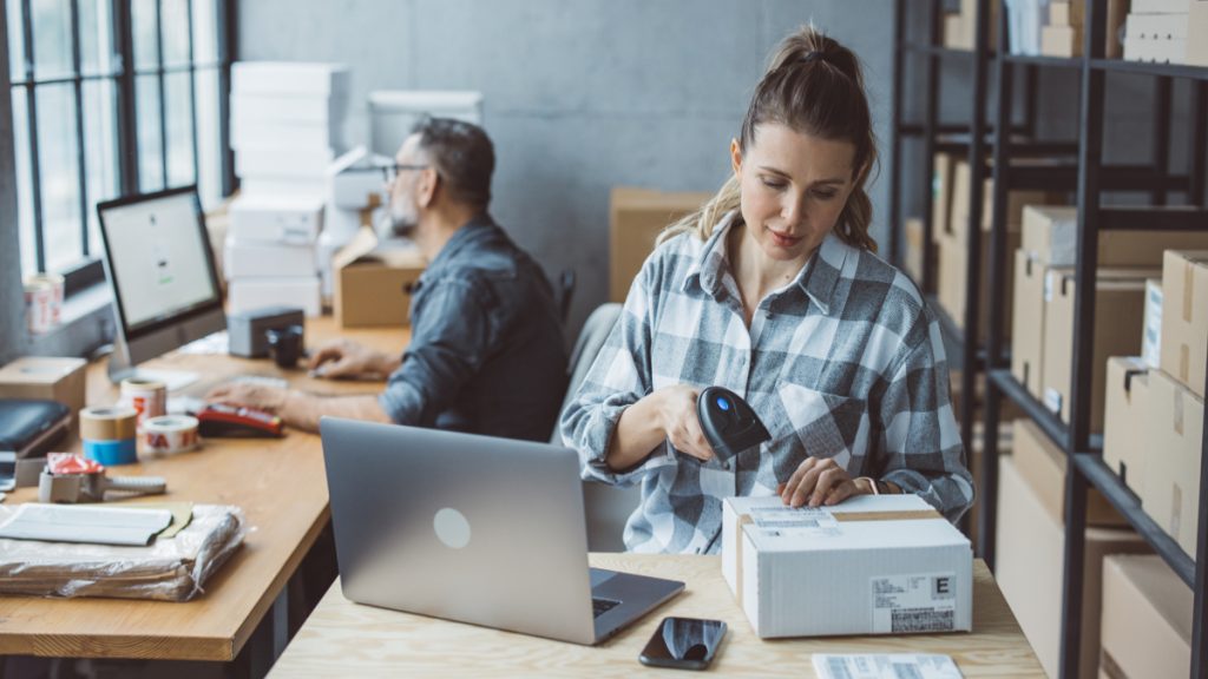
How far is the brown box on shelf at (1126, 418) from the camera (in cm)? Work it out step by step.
Opposite edges: (1138, 358), (1129, 487)
True size across the view: about 24.6 cm
Size in the image = sqrt((1138 - 1129)^2 + (487 - 358)^2) = 129 px
Focal length: about 1420 px
Depth = focal length * true size / size in the image = 1420 * 24.6 / 129 = 270.8 cm
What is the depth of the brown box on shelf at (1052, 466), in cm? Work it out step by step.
Opposite edges: (1013, 422), (1112, 527)
True size across the view: about 34.7 cm
Size in the image = sqrt((1112 - 1013)^2 + (527 - 422)^2) = 144 px
Depth = focal length * true size / size in the image = 1420 * 34.7 / 144 = 342.2 cm
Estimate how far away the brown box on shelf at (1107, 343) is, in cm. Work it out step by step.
Opposite edges: (1100, 269), (1100, 431)
True size across the view: about 34.3 cm
Size in the image = 431 - 269 = 162 px
Depth = focal length * true size / size in the image = 1420 * 34.3 / 162 = 300.7 cm
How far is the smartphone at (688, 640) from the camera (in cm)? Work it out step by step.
Opposite edges: (638, 660), (726, 625)
True size across the view: about 11.3 cm
Size in the image = sqrt((726 - 638)^2 + (660 - 625)^2) = 95 px
Depth = focal length * true size / size in the image = 1420 * 11.3 / 95 = 168.9 cm
